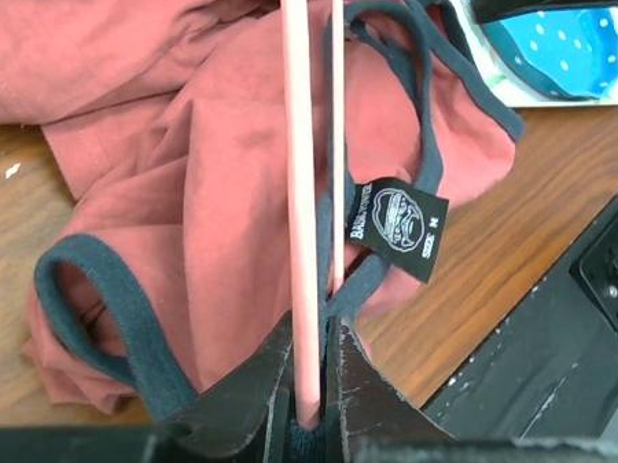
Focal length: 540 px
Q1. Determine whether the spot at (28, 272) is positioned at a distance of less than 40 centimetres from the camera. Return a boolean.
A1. True

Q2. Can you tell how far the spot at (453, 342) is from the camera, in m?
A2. The distance from the camera to the spot at (453, 342) is 0.347 metres.

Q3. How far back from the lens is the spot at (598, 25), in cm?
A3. In this image, the depth of the spot at (598, 25) is roughly 53.3 centimetres.

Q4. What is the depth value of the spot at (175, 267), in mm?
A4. Measured from the camera, the spot at (175, 267) is 223 millimetres away.

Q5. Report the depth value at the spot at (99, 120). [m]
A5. In camera coordinates, the spot at (99, 120) has a depth of 0.267 metres.

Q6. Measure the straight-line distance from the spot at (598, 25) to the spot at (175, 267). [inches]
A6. The 3D distance between the spot at (598, 25) and the spot at (175, 267) comes to 20.6 inches.

